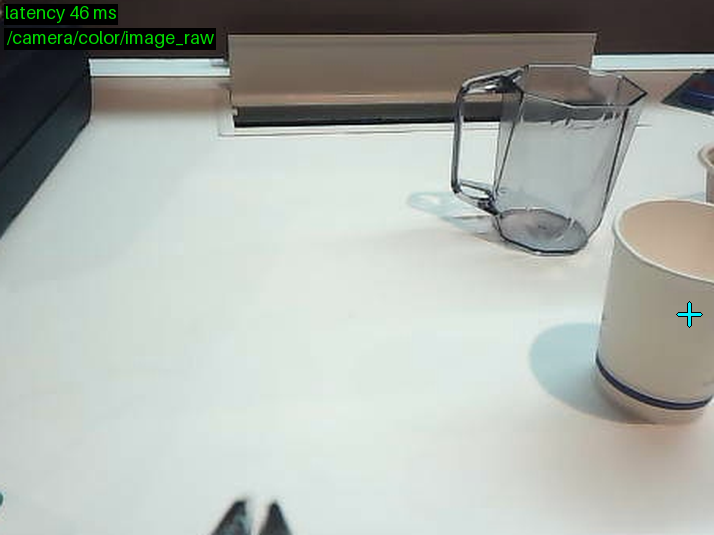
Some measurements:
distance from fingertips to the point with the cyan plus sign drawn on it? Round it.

0.26 m from the fingertips.

